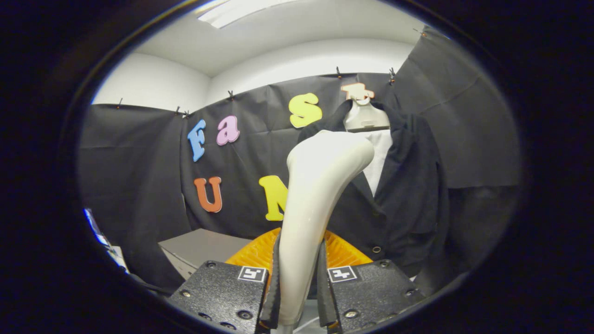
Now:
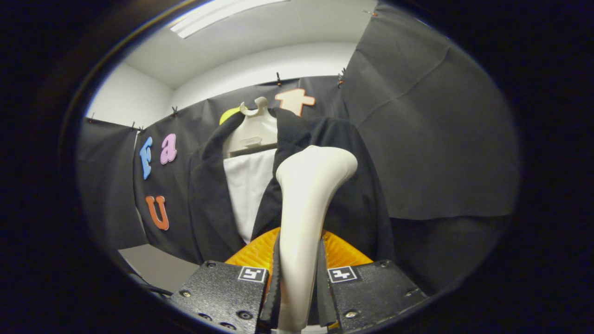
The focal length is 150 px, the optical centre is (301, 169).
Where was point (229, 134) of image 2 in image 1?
[344, 116]
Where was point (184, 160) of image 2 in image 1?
[250, 140]
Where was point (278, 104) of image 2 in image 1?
[345, 94]
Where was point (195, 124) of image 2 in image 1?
[259, 107]
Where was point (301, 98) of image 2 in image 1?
[363, 91]
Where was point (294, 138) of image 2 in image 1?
[402, 127]
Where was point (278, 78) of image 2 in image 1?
[338, 71]
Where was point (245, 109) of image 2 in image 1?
[356, 100]
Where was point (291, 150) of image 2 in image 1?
[402, 134]
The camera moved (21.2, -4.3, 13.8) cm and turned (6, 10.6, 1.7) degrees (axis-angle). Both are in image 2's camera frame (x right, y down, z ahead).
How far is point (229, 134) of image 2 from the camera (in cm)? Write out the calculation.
Match in image 1: (344, 116)
Lens distortion: too large to triangulate
Depth ≈ 29.3 cm
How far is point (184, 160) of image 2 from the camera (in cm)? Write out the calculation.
Match in image 1: (250, 140)
Lens distortion: too large to triangulate
Depth ≈ 68.4 cm
